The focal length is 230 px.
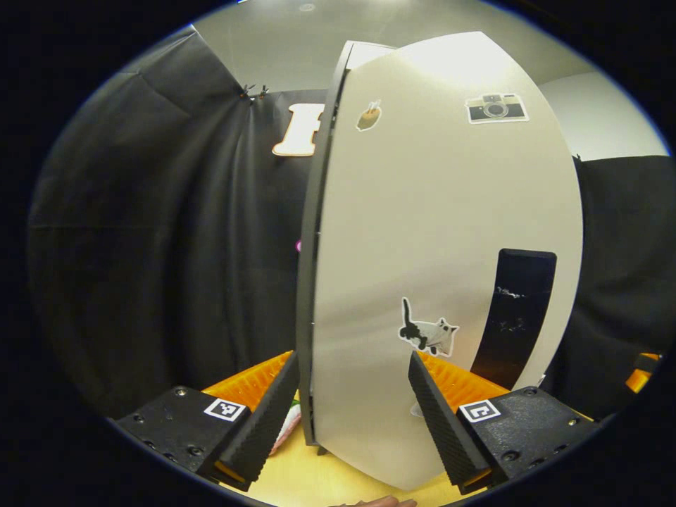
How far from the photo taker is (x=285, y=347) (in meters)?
0.766

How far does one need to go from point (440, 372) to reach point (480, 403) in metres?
0.045

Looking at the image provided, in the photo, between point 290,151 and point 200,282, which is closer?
point 200,282

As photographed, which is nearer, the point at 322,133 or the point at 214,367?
the point at 322,133

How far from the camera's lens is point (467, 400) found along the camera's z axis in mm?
71

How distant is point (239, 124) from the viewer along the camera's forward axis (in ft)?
2.184

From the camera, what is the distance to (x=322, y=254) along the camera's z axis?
0.235 metres

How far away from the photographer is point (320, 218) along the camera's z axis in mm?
234

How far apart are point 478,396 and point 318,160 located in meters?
0.271

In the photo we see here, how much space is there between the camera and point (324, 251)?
0.765 ft

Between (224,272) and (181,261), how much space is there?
0.189 meters

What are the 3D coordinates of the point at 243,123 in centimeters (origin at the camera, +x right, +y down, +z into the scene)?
(-38.6, -58.0, 69.4)

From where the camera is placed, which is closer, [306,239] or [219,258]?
[306,239]

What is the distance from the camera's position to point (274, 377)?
0.105 meters

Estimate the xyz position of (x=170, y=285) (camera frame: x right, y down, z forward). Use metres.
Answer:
(-0.444, 0.093, 0.466)

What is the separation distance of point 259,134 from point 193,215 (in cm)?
45.7

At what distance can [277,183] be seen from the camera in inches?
29.14
